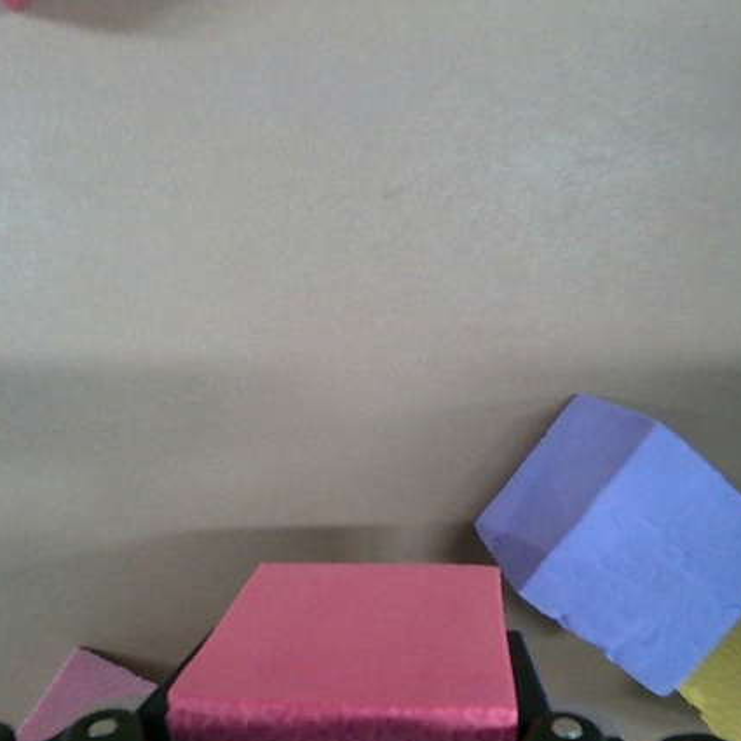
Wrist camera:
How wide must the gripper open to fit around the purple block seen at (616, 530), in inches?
3.1 inches
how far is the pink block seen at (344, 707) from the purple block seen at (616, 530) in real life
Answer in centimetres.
9.9 centimetres
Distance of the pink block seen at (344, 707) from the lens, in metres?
0.111 metres
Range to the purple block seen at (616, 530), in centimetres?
18.2 centimetres
